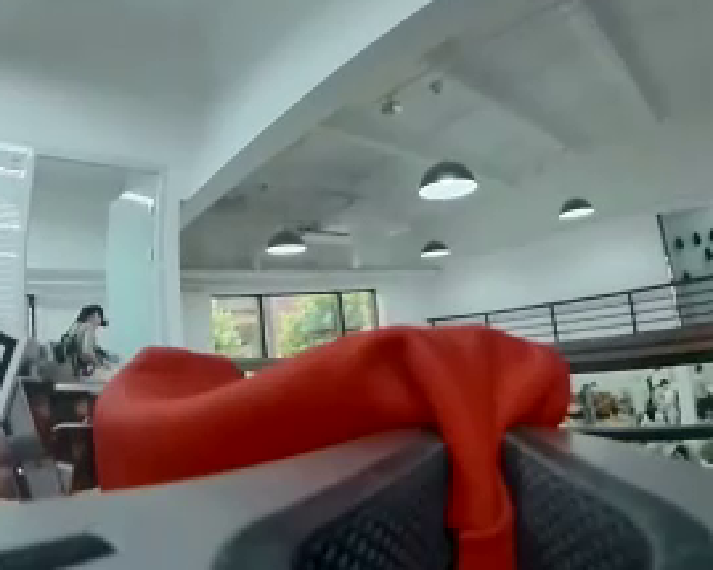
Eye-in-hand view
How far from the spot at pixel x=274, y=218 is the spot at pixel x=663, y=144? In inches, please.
About 269.6 inches.

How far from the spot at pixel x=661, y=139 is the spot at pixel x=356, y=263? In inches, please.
About 229.8 inches.

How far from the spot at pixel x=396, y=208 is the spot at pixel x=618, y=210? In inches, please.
About 159.6 inches.

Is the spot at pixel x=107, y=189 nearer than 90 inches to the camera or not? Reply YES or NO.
NO.

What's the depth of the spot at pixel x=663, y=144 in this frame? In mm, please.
About 5185 millimetres.

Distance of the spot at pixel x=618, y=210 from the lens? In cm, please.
About 589.7 centimetres.

